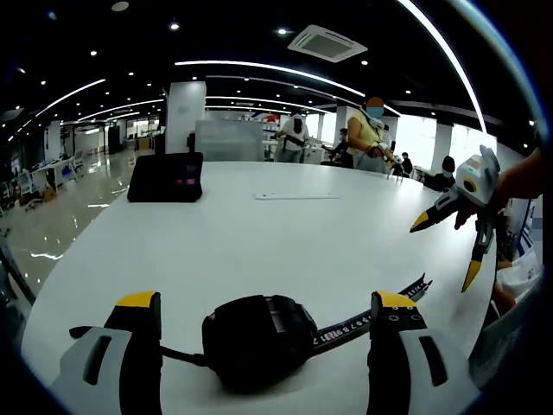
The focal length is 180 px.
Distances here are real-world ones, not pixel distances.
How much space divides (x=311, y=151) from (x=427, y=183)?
94.42 inches

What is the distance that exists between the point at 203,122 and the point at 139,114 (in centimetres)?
586.4

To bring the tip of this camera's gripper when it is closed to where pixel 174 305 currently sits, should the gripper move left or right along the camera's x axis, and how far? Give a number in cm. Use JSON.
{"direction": "left", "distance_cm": 12.4}

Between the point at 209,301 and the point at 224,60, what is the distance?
4277mm

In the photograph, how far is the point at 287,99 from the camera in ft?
17.281

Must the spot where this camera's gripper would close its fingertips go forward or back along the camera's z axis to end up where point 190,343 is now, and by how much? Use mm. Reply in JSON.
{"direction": "forward", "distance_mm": 25}

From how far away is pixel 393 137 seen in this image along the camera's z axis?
5.040 metres

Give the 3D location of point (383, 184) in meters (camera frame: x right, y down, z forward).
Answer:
(0.713, -0.172, 1.007)

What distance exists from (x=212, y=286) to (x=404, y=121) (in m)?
6.910

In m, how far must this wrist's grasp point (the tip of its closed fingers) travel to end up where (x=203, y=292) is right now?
0.142

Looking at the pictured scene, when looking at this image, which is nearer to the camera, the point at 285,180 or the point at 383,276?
the point at 383,276

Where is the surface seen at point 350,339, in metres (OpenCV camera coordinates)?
(0.089, 0.146, 0.157)

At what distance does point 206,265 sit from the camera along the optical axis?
26.0cm

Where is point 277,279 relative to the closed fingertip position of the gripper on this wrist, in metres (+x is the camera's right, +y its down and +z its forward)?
(0.005, 0.039, 0.134)

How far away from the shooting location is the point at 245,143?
118.2cm

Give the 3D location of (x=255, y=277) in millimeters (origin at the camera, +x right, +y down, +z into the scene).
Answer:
(-24, 94, 251)

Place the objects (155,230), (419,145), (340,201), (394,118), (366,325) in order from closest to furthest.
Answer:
(366,325), (155,230), (340,201), (419,145), (394,118)

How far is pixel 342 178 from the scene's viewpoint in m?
0.969

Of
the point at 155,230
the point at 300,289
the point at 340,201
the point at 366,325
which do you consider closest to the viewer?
the point at 366,325

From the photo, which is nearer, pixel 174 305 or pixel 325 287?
pixel 174 305

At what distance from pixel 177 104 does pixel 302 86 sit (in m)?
3.633

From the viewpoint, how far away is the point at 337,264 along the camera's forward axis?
0.940 ft

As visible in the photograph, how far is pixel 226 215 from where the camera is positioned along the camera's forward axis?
1.386 ft

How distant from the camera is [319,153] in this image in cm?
354.3

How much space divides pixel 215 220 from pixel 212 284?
19.1 cm

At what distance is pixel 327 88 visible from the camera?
4340mm

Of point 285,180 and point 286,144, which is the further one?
point 286,144
